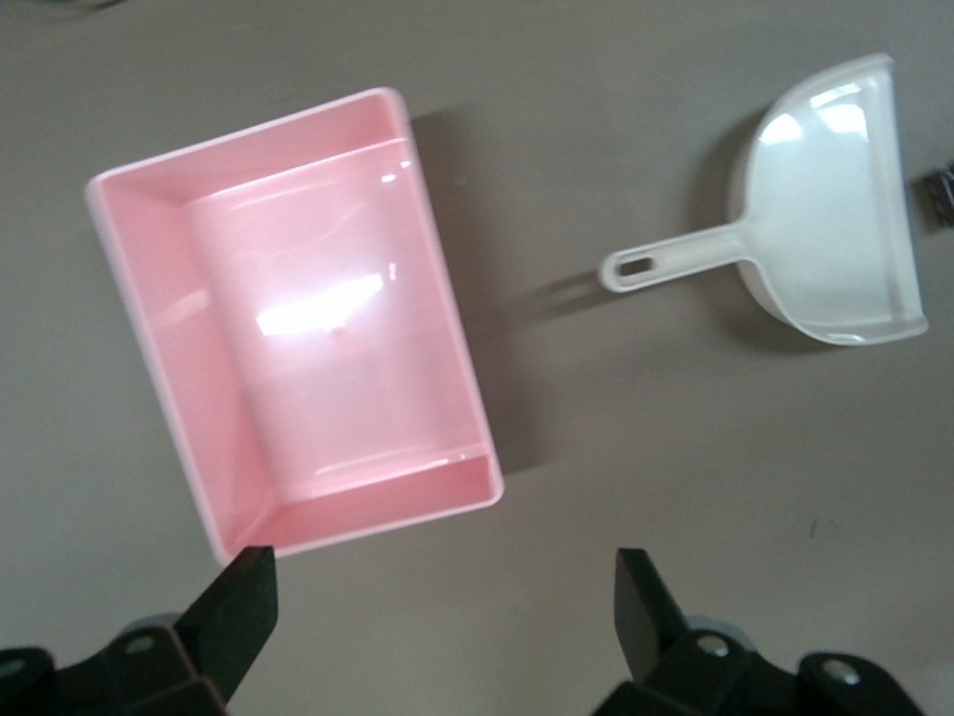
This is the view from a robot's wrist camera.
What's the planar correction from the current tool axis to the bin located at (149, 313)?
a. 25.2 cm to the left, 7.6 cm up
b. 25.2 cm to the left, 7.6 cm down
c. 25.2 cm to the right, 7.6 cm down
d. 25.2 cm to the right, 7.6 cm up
a
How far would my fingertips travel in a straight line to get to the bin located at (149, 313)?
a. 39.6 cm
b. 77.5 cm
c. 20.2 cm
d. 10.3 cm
a
